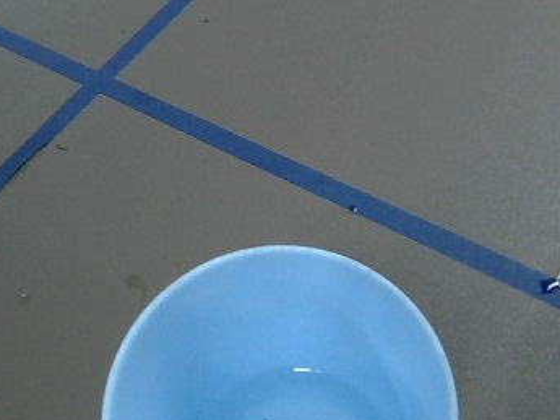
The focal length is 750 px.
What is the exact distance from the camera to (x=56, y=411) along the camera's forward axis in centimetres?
25.3

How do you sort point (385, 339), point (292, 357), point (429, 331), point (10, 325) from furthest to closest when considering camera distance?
point (10, 325) → point (292, 357) → point (385, 339) → point (429, 331)

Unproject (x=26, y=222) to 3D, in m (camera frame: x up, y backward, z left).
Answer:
(-0.005, -0.298, 0.102)

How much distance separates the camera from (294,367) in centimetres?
22.9

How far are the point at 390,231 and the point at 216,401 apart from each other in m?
0.097

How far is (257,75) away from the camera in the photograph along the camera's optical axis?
1.092 ft

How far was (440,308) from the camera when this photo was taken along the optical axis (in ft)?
0.864

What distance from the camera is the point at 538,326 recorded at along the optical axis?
25.8cm

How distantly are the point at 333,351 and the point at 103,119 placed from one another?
6.49 inches

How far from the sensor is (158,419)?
0.198m

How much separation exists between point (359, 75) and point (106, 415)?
0.675ft

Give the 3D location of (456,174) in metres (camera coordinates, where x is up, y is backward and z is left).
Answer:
(0.014, -0.295, -0.069)

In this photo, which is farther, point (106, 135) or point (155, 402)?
point (106, 135)

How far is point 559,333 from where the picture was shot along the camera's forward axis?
256mm

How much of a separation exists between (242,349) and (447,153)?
132 mm

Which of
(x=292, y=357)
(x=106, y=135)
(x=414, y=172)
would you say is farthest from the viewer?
(x=106, y=135)

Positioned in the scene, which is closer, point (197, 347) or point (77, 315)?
point (197, 347)

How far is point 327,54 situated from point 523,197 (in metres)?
0.109

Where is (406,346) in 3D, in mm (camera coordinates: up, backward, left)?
(-33, -184, -31)

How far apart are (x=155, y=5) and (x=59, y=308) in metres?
0.166

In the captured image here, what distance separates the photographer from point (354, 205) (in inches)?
11.42

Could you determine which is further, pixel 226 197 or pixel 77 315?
pixel 226 197

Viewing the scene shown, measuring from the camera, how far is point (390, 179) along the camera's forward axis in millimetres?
296
